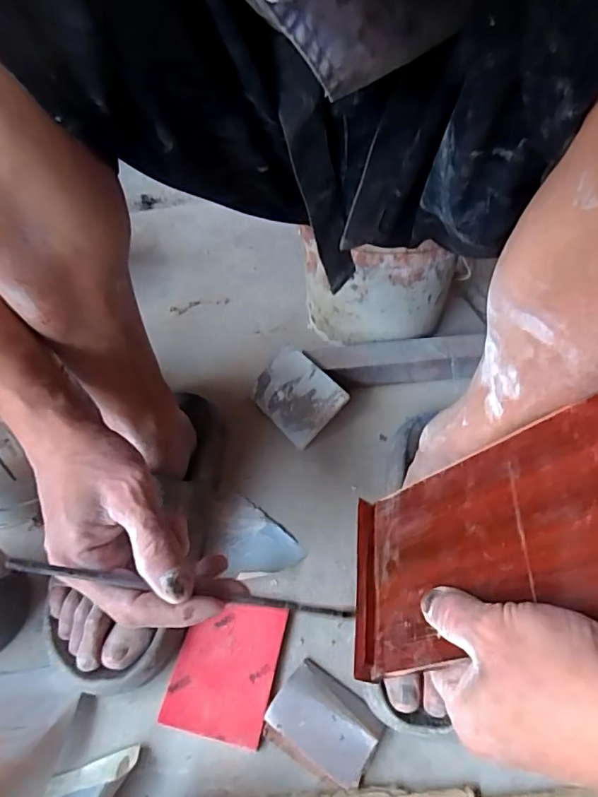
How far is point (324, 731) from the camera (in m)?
0.358
